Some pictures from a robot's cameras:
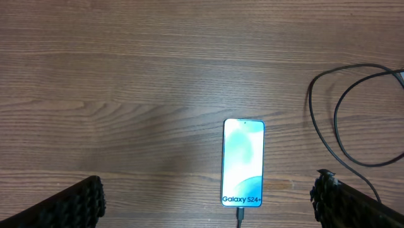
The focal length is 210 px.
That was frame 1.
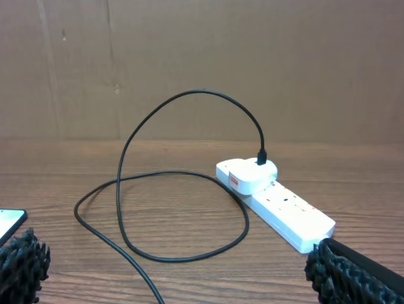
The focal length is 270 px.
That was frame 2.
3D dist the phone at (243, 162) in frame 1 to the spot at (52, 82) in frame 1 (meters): 0.37
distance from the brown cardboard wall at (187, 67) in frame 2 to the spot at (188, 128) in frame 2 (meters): 0.14
